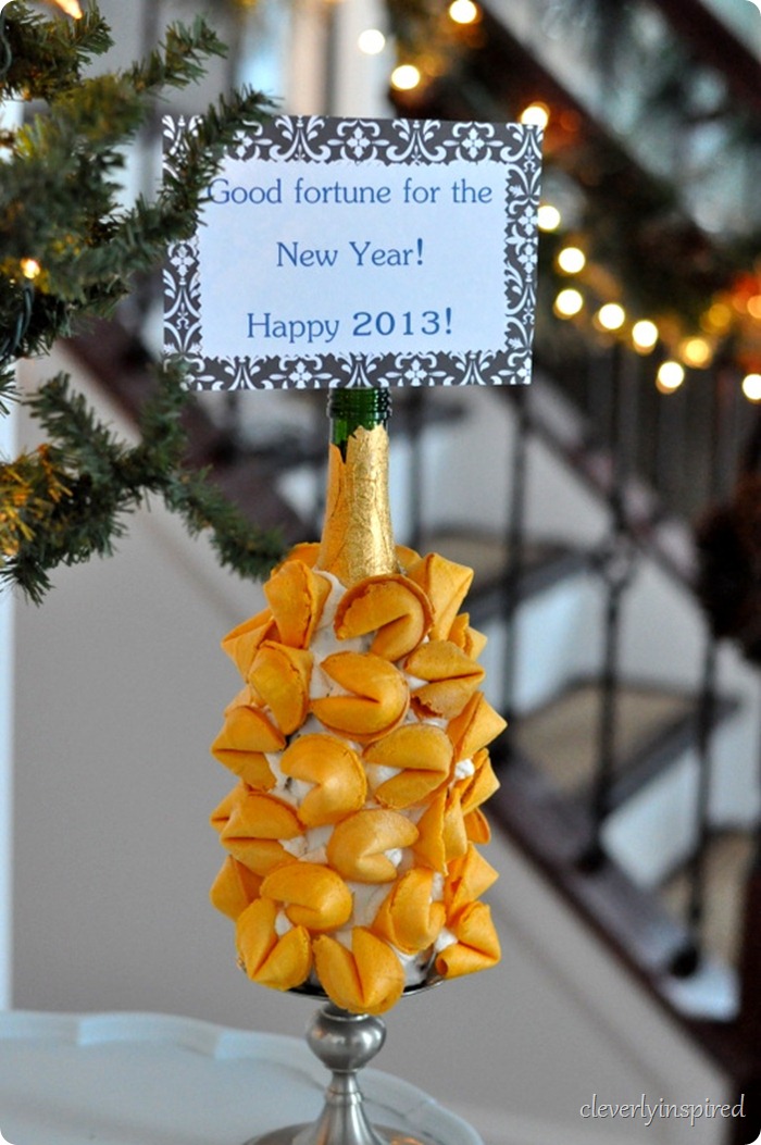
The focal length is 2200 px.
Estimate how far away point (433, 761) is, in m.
1.02
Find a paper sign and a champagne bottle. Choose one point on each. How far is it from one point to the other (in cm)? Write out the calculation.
Paper sign: pixel (361, 257), depth ≈ 103.5 cm
Champagne bottle: pixel (359, 489), depth ≈ 106.7 cm
Difference in the image plane ≈ 10.8 cm
Depth difference = 106.7 − 103.5 = 3.2 cm
Total distance = √(difference in the image plane² + depth difference²) = √(10.8² + 3.2²) = 11.3 cm
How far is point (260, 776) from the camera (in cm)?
104.8
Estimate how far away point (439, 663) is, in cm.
104.3
